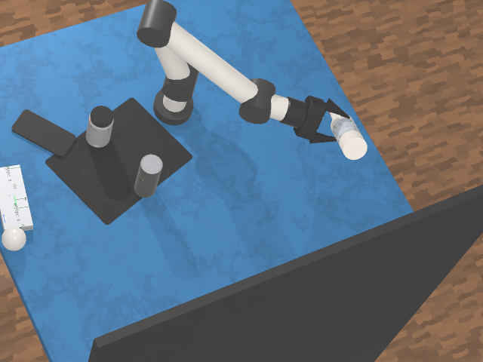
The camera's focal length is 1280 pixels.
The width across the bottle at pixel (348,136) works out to 0.06 m.
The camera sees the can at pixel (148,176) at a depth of 3.04 m.
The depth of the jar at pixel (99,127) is 3.09 m.
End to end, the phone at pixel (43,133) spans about 0.15 m.
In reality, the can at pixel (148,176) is 0.05 m wide.
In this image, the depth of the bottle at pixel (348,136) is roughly 3.08 m.
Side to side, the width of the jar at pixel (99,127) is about 0.06 m.
